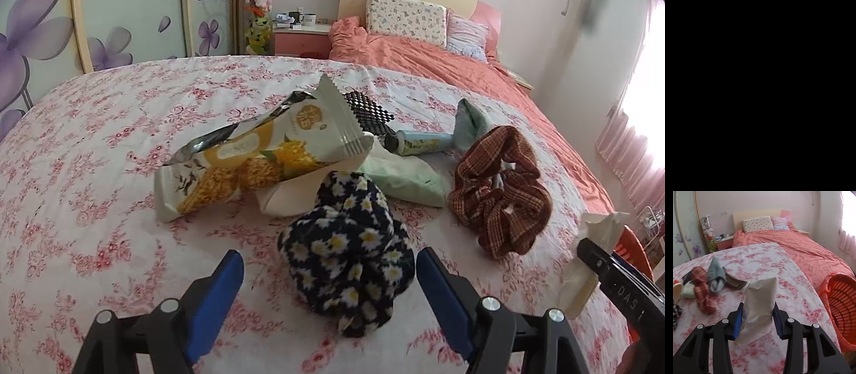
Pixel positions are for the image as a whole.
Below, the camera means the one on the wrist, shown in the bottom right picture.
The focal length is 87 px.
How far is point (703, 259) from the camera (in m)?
0.354
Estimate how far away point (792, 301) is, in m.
0.160
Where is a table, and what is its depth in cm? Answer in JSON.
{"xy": [793, 281], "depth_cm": 19.9}
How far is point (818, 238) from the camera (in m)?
2.105
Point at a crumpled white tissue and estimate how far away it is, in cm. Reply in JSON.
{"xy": [760, 298], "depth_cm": 10.1}
